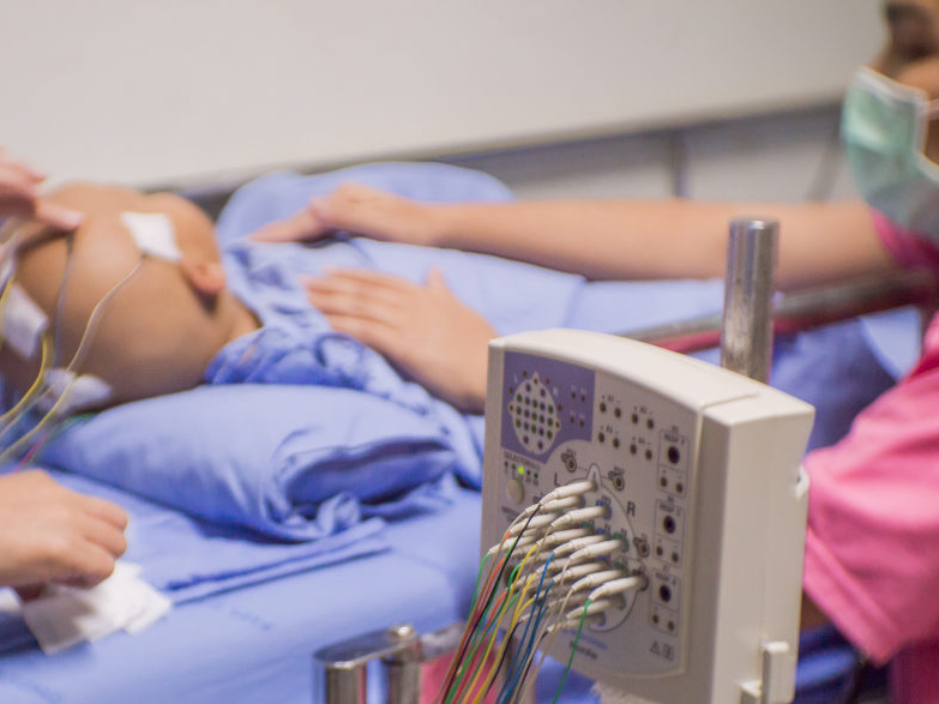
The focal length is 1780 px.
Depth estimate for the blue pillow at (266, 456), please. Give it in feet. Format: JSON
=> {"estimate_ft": 4.7}
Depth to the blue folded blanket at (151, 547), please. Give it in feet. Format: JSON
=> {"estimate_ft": 4.7}
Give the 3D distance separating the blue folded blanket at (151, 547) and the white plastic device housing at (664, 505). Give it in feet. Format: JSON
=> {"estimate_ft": 1.6}
